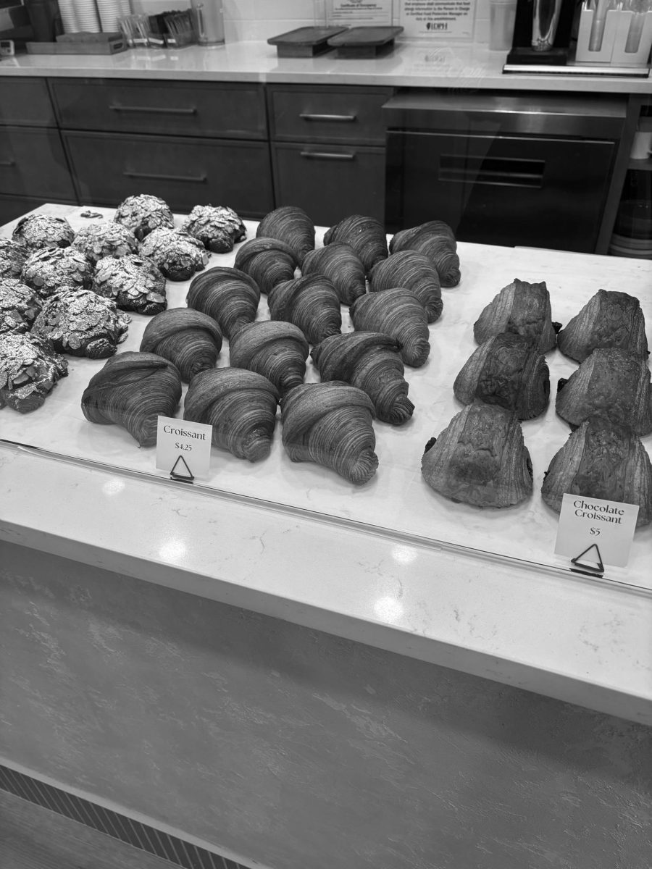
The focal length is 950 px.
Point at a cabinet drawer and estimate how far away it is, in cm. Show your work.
Position in the image: (161, 108)
Edges: (55, 101), (264, 113)
Span in the image = sqrt((264 - 55)^2 + (113 - 101)^2) = 209 px
Physical span: about 60.4 cm
Distance = focal length * physical span / span in the image = 950 * 60.4 / 209 = 274.5 cm
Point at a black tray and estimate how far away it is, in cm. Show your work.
Position in the image: (304, 40)
Edges: (269, 44), (345, 29)
Span in the image = sqrt((345 - 269)^2 + (44 - 29)^2) = 77 px
Physical span: about 22.1 cm
Distance = focal length * physical span / span in the image = 950 * 22.1 / 77 = 272.7 cm
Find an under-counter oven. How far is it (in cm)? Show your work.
Position in the image: (503, 164)
Edges: (387, 157), (612, 169)
Span in the image = sqrt((612 - 387)^2 + (169 - 157)^2) = 225 px
Physical span: about 53.4 cm
Distance = focal length * physical span / span in the image = 950 * 53.4 / 225 = 225.5 cm
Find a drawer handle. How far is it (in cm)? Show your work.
Position in the image: (153, 109)
Edges: (109, 107), (196, 112)
Span in the image = sqrt((196 - 109)^2 + (112 - 107)^2) = 87 px
Physical span: about 25.7 cm
Distance = focal length * physical span / span in the image = 950 * 25.7 / 87 = 280.6 cm
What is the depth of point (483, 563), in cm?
145.6
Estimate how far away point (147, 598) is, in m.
1.576
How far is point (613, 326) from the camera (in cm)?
169.3
